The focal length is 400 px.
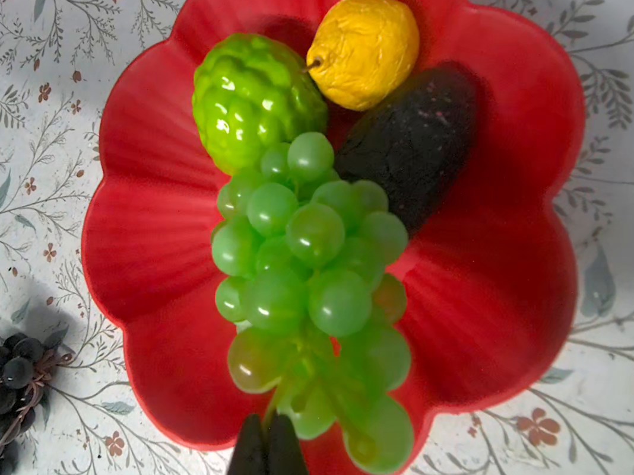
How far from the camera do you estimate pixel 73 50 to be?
0.31 metres

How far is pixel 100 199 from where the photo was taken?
228 millimetres

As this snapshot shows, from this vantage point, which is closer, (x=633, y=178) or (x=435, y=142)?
(x=435, y=142)

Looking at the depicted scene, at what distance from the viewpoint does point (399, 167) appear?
0.17 m

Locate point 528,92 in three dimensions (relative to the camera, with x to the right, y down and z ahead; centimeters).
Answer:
(8.8, -5.8, 17.8)

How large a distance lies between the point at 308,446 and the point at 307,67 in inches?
6.50

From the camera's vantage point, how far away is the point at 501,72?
184mm

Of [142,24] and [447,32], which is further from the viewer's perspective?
[142,24]

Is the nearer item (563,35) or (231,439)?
(231,439)

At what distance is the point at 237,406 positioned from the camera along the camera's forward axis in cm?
20.5

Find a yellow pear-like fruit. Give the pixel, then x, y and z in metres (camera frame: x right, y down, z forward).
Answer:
(367, 49), at (0.021, -0.080, 0.179)

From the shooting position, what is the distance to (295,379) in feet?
0.40

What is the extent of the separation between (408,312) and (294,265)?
0.10m

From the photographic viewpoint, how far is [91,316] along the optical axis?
0.924 ft

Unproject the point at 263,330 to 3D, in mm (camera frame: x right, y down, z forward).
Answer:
(-18, 27, 125)

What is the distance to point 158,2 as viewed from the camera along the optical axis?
0.959 feet

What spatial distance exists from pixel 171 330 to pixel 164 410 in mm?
40

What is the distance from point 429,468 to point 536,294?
0.10m
